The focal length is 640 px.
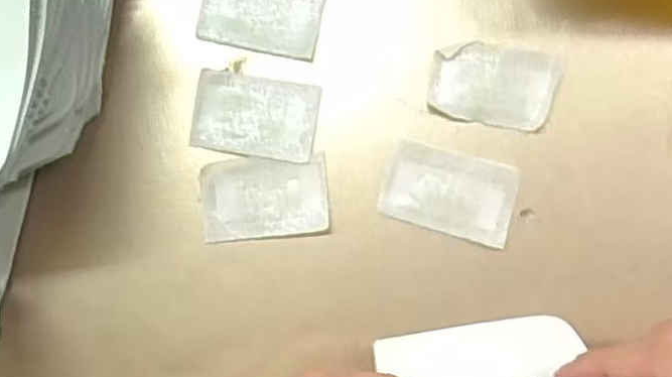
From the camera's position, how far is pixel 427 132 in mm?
278

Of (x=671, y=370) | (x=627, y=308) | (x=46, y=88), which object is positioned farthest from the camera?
(x=627, y=308)

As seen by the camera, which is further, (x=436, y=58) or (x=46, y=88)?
(x=436, y=58)

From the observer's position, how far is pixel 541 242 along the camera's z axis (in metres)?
0.274

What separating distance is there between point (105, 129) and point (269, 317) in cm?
11.2

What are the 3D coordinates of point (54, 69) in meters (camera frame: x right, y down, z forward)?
(-0.109, -0.047, 0.245)

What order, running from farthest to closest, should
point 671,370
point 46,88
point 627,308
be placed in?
point 627,308 > point 46,88 > point 671,370

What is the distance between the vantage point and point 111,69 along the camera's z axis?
0.943 feet

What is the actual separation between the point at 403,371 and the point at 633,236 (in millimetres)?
110

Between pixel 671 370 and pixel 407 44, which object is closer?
pixel 671 370

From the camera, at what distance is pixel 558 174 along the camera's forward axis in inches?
10.84

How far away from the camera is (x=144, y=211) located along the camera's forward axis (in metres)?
0.284

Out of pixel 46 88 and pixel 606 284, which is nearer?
pixel 46 88

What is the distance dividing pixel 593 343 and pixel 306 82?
0.162 m

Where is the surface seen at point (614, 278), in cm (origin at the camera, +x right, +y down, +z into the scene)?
(11.5, 3.7, 27.1)

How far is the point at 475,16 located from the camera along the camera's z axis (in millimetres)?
280

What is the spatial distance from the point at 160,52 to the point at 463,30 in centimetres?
13.5

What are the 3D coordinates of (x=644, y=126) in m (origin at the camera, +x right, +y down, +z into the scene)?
(0.129, -0.026, 0.274)

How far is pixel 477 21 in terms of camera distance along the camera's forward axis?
0.917 ft

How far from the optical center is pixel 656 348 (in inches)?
9.10

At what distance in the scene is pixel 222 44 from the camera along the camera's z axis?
0.933 ft

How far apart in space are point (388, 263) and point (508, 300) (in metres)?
0.052

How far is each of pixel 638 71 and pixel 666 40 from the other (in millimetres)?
18
